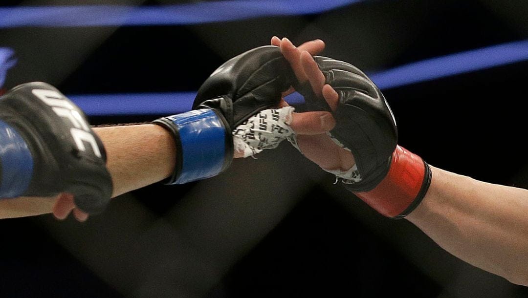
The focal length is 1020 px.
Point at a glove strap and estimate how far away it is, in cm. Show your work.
Position in the image: (400, 185)
Opposite edges: (380, 212), (422, 159)
Span in pixels = √((422 − 380)² + (212 − 159)²) = 68 px
Physical span ≈ 8.1 cm
Distance from the camera = focal length × physical span / span in pixels = 1020 × 8.1 / 68 = 121.5 cm
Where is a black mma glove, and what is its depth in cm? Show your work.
Position in the image: (370, 141)
Opposite edges: (326, 58), (408, 211)
Span in pixels = √((408 − 326)² + (211 − 58)²) = 174 px
Physical span ≈ 19.2 cm
Distance from the camera = focal length × physical span / span in pixels = 1020 × 19.2 / 174 = 112.6 cm
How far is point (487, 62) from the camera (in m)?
1.463
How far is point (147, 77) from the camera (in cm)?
137.4
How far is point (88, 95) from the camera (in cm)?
132.6
